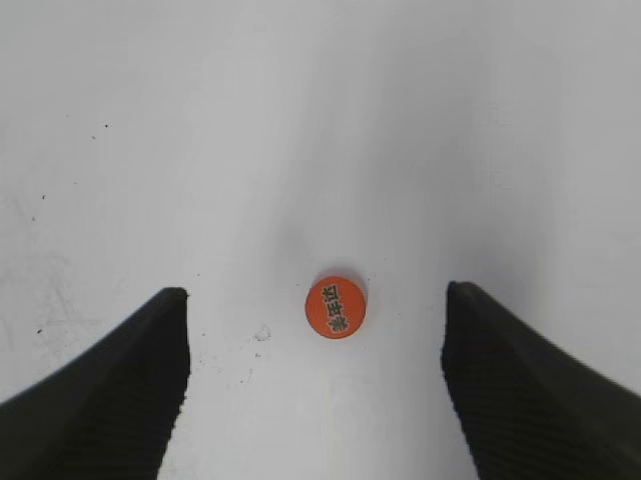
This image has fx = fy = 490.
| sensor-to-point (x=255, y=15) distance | 25.6 centimetres |
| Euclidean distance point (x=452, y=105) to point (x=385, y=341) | 12.1 centimetres |
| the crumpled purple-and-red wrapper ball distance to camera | not visible |
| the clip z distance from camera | not in the image |
